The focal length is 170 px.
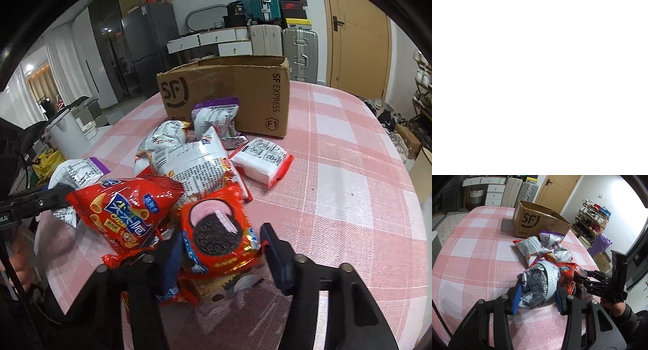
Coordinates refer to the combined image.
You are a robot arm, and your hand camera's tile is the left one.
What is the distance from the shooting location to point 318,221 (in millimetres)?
170

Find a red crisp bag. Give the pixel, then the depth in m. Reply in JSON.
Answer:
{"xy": [126, 212], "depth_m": 0.135}

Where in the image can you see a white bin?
(70, 134)

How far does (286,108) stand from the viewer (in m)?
0.225

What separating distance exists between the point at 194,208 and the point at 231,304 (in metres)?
0.099

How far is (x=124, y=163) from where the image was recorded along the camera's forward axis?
0.300m

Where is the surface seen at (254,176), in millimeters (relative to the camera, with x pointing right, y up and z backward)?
(40, 12, -213)

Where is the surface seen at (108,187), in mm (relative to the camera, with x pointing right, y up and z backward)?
(-109, -1, -130)

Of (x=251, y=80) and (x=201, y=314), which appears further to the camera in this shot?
(x=251, y=80)

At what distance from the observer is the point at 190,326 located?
0.116 m

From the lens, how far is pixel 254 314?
0.119 meters

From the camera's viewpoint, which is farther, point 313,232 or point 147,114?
point 147,114

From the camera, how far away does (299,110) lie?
34.4cm

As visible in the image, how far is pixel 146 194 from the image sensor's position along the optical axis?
0.144m

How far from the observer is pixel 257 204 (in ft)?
0.650

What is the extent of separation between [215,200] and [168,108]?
276mm

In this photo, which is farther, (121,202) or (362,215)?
(362,215)

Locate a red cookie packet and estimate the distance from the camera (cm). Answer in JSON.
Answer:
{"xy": [218, 231], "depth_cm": 11.3}

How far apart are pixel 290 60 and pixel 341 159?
2068 mm

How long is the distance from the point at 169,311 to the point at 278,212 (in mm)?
166
